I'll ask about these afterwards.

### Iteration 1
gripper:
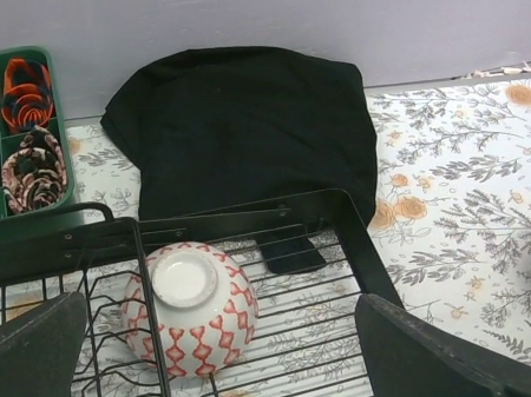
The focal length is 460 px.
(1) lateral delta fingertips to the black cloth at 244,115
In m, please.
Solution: right 0.021
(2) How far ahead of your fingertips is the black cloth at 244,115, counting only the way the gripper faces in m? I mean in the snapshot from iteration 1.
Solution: 0.349

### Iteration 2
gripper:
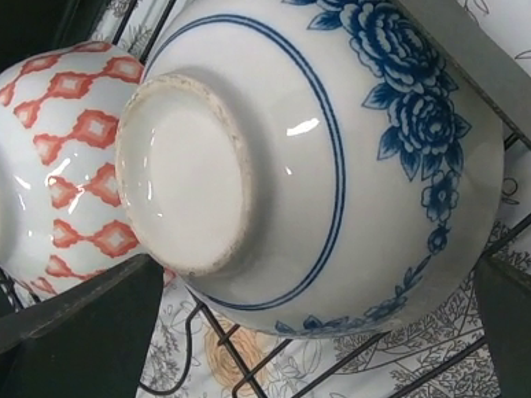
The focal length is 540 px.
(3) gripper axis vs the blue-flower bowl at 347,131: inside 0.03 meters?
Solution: No.

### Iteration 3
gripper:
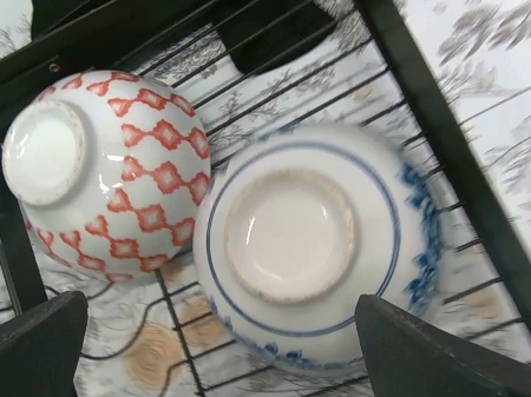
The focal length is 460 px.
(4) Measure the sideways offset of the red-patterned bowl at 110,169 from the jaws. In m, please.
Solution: left 0.050
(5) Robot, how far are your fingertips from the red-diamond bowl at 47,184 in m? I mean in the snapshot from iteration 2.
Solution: 0.104
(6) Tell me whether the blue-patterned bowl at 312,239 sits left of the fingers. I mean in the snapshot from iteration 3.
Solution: No.
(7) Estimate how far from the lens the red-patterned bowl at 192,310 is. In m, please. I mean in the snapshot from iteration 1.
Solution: 0.342
